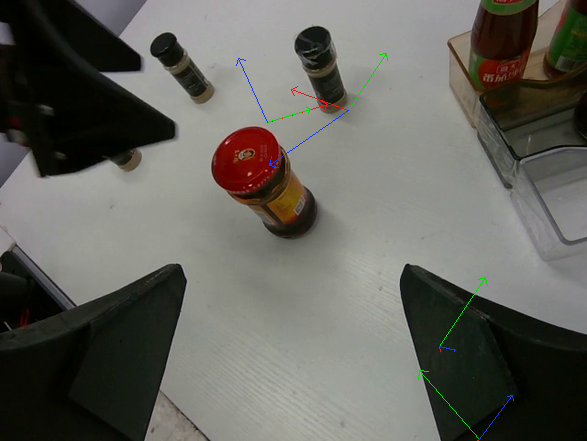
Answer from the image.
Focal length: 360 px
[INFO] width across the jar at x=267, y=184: 5.6 centimeters
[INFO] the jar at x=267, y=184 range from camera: 31.0 centimeters
